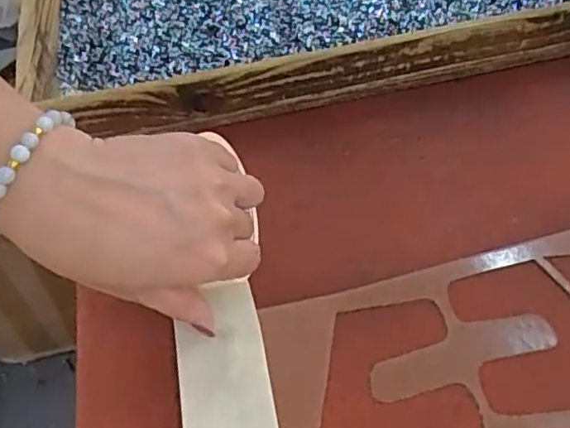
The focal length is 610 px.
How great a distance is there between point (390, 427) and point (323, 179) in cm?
17.8

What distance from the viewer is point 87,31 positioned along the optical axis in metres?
0.570

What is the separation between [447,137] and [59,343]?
917mm

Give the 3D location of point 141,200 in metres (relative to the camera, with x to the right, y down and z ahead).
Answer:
(-0.065, -0.007, 0.285)

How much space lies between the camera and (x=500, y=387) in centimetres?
35.0

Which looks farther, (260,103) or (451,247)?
(260,103)

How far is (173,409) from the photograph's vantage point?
36.1cm

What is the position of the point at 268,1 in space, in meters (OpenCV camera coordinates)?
(-0.016, -0.206, 0.571)

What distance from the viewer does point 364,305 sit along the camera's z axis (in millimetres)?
391

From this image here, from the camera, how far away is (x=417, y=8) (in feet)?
1.812

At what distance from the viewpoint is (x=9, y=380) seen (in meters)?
1.156

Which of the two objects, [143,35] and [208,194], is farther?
[143,35]

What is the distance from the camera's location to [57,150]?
0.282m

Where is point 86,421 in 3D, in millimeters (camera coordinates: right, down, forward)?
(-109, 113, 368)

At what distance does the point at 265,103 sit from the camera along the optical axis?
1.627ft

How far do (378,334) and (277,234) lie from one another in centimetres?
9.2

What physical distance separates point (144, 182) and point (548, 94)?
356mm

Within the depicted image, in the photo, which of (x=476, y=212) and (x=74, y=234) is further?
(x=476, y=212)

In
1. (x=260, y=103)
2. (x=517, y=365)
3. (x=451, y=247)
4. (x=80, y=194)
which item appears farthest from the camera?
(x=260, y=103)

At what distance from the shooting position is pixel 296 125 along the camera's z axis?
50.3cm

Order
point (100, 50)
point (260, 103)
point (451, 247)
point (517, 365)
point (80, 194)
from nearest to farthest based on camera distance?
point (80, 194) → point (517, 365) → point (451, 247) → point (260, 103) → point (100, 50)

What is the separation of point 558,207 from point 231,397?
252mm

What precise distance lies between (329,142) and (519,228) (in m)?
0.157
